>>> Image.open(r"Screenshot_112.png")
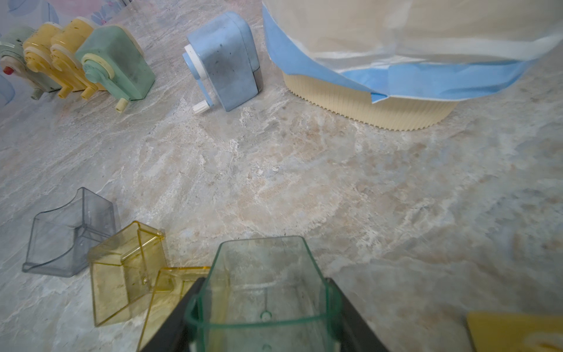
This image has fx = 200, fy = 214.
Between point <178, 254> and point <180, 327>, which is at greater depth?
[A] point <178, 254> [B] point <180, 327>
A
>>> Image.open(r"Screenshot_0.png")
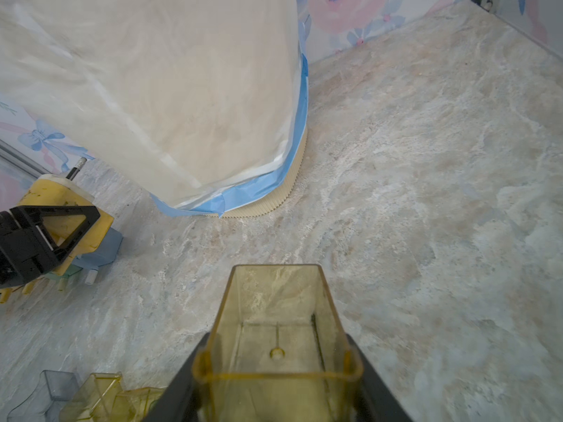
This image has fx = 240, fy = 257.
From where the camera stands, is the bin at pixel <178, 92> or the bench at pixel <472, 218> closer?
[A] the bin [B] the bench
A
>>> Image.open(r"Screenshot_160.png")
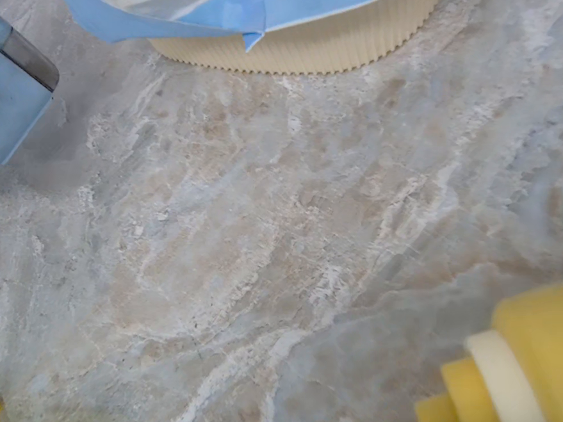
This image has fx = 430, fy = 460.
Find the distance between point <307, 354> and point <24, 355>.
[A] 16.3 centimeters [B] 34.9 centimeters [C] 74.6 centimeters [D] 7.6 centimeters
A
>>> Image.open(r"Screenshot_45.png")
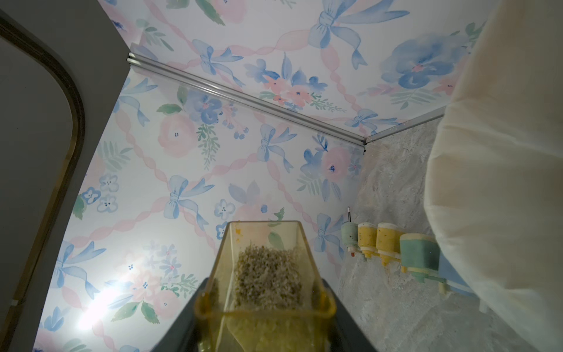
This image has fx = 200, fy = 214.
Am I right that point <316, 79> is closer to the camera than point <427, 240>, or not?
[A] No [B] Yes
A
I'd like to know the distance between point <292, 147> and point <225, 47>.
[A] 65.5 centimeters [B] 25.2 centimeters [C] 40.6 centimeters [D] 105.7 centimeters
C
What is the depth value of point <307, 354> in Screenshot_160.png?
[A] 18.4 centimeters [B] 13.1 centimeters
A
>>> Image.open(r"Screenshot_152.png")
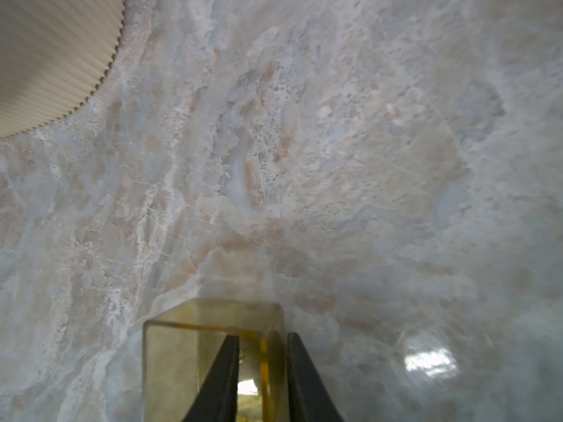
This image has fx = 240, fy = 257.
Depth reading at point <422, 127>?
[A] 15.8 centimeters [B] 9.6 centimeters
B
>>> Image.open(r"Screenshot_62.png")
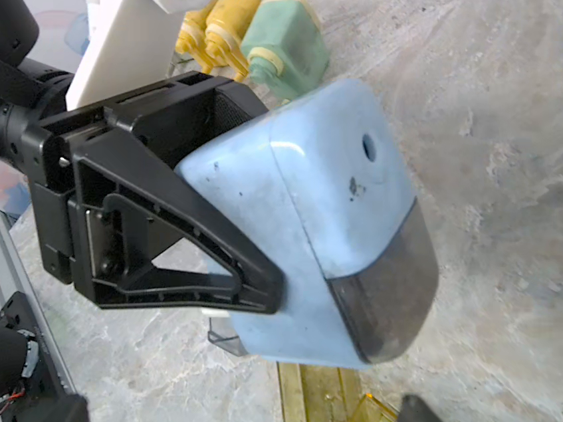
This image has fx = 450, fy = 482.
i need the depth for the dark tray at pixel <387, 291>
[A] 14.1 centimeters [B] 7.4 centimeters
A
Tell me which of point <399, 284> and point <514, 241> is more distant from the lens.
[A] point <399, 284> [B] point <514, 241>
B
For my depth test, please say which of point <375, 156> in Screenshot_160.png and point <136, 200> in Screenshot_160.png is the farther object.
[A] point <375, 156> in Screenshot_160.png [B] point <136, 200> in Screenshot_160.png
B
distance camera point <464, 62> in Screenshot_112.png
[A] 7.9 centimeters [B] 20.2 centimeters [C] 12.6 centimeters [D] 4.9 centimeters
C
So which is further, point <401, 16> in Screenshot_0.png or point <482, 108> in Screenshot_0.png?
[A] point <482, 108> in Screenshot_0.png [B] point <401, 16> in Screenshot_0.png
B
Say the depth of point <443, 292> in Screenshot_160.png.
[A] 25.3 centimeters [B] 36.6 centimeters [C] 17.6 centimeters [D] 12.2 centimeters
C
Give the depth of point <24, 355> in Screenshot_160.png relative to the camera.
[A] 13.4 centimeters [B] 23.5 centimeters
B
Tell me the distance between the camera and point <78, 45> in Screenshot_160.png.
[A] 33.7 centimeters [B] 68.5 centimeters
A
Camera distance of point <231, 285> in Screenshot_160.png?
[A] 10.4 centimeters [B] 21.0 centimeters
B
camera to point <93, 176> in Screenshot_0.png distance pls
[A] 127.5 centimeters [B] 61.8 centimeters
B
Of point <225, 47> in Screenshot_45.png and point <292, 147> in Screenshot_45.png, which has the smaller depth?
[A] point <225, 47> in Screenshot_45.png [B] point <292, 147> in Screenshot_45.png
A
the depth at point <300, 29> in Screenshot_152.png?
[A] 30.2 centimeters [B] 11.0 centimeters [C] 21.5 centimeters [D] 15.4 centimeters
B
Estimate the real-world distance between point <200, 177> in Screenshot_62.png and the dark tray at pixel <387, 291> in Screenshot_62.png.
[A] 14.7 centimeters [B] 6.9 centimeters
B
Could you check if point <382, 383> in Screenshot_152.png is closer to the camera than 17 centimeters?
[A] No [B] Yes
B
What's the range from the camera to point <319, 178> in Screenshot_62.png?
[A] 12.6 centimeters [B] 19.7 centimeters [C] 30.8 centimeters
A
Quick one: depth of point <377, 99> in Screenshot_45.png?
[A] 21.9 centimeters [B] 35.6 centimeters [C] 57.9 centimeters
C
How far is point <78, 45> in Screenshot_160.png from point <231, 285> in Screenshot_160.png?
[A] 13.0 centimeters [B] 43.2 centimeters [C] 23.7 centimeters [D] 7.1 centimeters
C
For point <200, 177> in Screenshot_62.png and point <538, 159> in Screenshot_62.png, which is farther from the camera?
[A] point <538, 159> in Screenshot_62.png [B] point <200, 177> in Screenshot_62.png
A
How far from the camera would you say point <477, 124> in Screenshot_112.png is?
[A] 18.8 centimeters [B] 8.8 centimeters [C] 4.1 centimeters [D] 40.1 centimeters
A
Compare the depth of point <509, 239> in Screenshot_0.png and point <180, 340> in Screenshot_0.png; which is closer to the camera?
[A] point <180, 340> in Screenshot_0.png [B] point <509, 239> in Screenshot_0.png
B
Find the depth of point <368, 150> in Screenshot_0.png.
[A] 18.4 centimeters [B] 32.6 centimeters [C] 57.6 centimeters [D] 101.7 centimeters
B
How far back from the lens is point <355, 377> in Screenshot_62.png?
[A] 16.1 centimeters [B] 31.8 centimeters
B
